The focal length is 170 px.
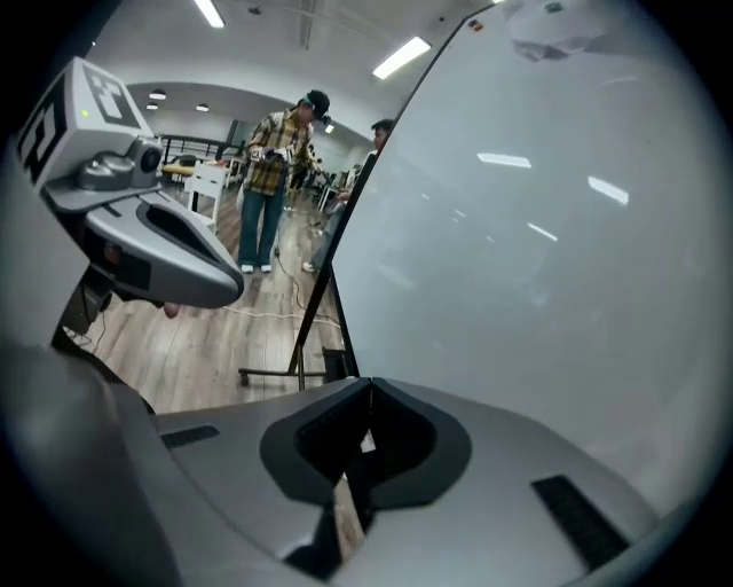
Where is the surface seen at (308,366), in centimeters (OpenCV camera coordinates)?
(-41.3, 49.3, 108.7)

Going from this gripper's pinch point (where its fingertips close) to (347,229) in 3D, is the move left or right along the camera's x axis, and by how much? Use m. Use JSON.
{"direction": "left", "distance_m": 0.050}

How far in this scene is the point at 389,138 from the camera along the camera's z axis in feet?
1.05

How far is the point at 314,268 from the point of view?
1931 millimetres

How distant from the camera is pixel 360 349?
26.7 cm

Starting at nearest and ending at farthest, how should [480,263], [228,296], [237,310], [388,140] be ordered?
[228,296] → [480,263] → [388,140] → [237,310]

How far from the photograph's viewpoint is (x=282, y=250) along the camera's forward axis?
1986 millimetres

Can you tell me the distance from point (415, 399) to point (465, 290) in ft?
0.33

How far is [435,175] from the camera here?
0.613 ft

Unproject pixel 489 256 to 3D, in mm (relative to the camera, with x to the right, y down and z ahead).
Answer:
(96, -30, 121)

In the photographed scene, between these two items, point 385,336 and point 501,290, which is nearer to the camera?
point 501,290

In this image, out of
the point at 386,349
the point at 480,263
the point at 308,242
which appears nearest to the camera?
the point at 480,263

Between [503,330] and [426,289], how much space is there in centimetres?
8.6

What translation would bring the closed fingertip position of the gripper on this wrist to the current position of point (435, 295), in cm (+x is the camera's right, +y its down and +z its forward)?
(7.2, -5.1, 5.7)

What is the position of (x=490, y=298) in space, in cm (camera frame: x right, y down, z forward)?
(9.2, 0.4, 11.6)

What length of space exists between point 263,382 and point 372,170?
113.7 cm

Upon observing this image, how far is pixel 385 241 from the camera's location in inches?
10.40

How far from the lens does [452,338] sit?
0.14 metres

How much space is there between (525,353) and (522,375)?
0.01m

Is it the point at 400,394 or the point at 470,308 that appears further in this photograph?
the point at 470,308

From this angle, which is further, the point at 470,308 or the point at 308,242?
the point at 308,242

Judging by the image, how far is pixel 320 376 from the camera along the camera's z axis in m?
1.06

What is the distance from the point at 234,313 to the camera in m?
1.08

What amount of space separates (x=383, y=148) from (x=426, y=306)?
40.1 centimetres

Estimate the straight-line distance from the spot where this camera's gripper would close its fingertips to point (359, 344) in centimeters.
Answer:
16.8

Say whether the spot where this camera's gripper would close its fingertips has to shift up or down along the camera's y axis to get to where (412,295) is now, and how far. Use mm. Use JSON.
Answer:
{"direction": "up", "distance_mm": 51}

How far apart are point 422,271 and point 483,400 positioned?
0.14 m
